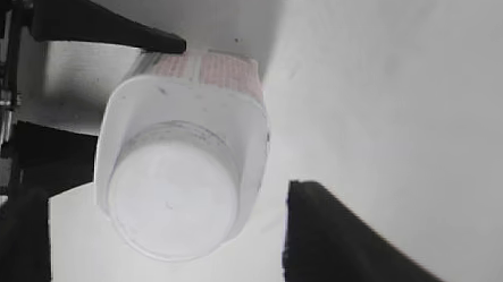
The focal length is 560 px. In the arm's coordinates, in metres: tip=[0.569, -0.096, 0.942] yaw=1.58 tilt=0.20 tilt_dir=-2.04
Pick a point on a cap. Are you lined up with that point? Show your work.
Cap: pixel (174, 188)
Spot straight below the gripper: (192, 150)
Error right in the image: about -0.005 m
Error up in the image: about -0.010 m
Image right, in the arm's axes = (cos(yaw), sin(yaw)) = (cos(1.58), sin(1.58)) = (-0.009, 1.000)
Image up, in the arm's axes = (-sin(yaw), cos(yaw)) = (-1.000, -0.009)
Move = error right * image right + error up * image up = -0.005 * (-0.009, 1.000) + (-0.010) * (-1.000, -0.009) = (0.010, -0.005) m
Target = tip + move = (0.569, -0.096) + (0.010, -0.005) = (0.579, -0.101) m
Length of the move = sqrt(0.010^2 + (-0.005)^2) = 0.011 m
Lined up (within 0.02 m)? 0.011 < 0.02, so yes
